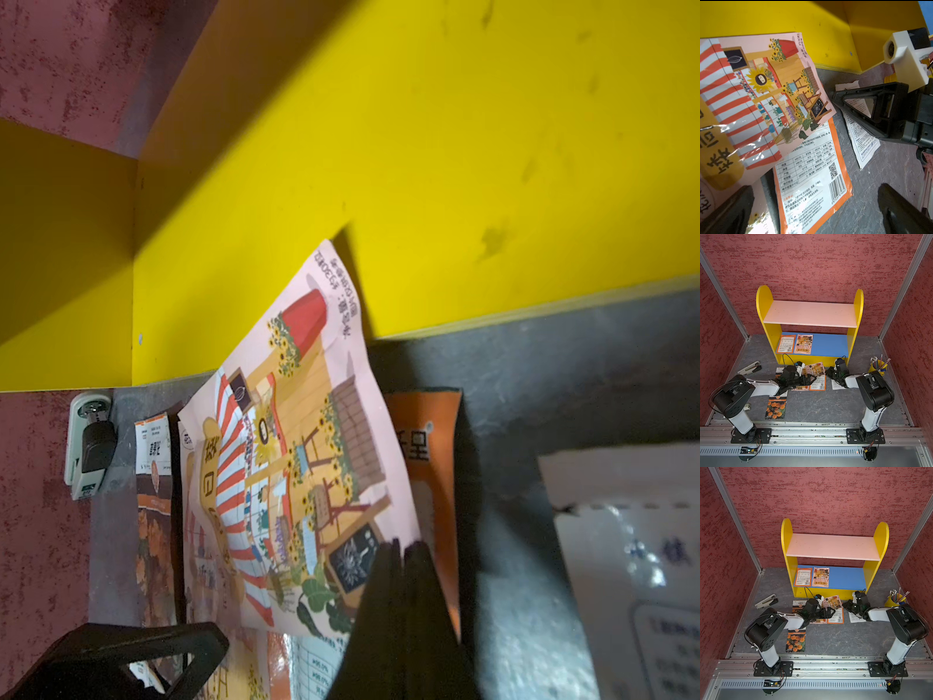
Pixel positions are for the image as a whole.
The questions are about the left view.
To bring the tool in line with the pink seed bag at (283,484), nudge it left.
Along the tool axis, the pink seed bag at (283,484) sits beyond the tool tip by 5.1 cm.
